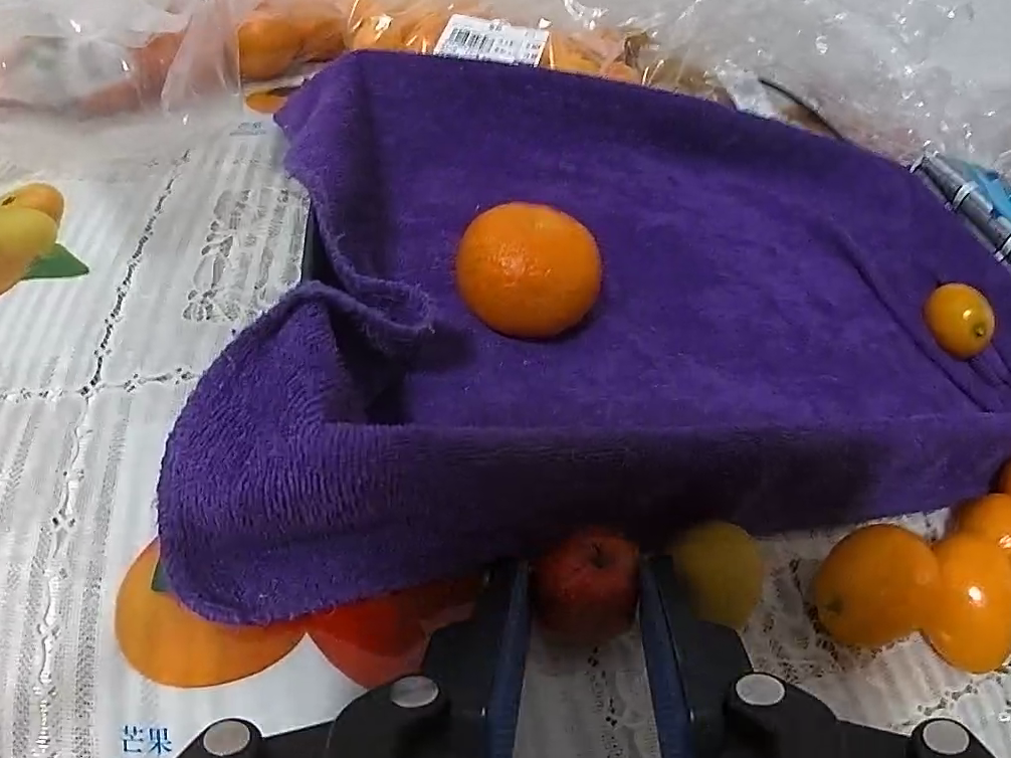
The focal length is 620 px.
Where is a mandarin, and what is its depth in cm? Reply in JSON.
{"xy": [527, 268], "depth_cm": 15.7}
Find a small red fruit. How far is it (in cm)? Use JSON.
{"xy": [587, 584], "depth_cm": 11.2}
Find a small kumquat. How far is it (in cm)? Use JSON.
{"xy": [959, 320], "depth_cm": 23.1}
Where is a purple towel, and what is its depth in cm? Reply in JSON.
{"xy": [694, 280], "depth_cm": 21.9}
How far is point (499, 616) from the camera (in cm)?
9.8
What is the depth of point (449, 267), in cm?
18.6
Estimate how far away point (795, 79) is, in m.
0.353
